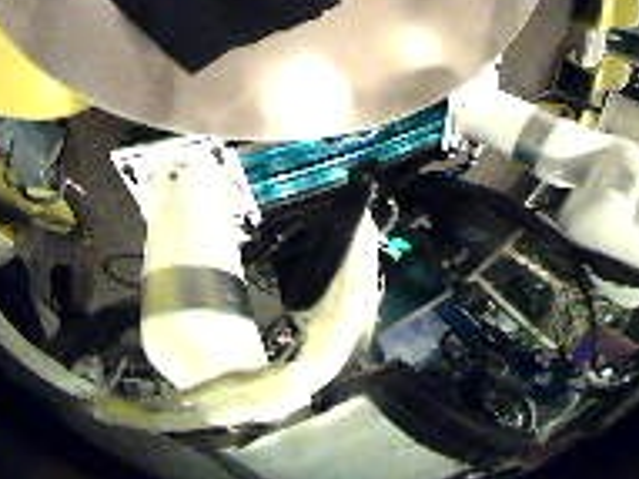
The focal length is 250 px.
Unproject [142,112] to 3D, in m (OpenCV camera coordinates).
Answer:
(-0.138, -0.074, 0.159)

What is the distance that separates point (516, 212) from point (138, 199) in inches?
19.29

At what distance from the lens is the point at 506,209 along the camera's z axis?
0.34 metres

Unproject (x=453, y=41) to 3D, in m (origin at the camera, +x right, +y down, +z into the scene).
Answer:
(0.149, -0.186, 0.191)

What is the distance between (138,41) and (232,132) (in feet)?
0.33

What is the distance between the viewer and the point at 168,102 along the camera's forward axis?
159 mm

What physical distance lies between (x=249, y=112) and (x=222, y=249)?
129 millimetres

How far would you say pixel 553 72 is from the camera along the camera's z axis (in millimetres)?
1606

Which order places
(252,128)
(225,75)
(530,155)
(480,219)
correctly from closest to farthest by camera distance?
(225,75), (252,128), (530,155), (480,219)

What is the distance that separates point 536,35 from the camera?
113.9 centimetres

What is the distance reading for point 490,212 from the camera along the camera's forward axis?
1.162ft

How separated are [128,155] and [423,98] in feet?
1.08

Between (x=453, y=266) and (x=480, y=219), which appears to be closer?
(x=453, y=266)

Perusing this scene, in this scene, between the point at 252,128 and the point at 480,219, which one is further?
the point at 480,219

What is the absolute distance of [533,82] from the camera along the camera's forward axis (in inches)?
60.93

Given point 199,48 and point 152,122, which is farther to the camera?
point 152,122

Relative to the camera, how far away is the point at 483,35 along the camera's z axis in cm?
19.7

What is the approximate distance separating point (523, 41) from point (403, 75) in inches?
79.21

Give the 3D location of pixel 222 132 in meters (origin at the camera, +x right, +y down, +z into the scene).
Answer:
(-0.081, -0.078, 0.193)

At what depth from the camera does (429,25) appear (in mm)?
166

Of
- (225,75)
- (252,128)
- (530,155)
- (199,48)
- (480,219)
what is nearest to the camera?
(199,48)

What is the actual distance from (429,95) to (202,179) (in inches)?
10.56

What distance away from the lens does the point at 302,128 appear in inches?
8.44
